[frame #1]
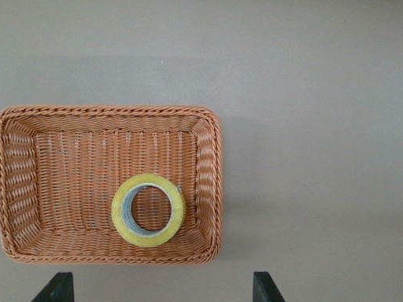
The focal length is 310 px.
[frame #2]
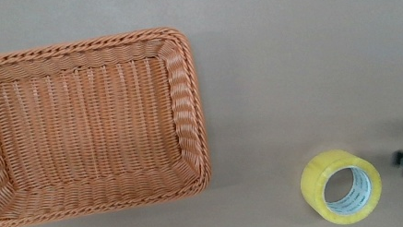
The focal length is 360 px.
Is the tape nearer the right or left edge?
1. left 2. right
2

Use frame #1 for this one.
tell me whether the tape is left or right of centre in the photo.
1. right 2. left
2

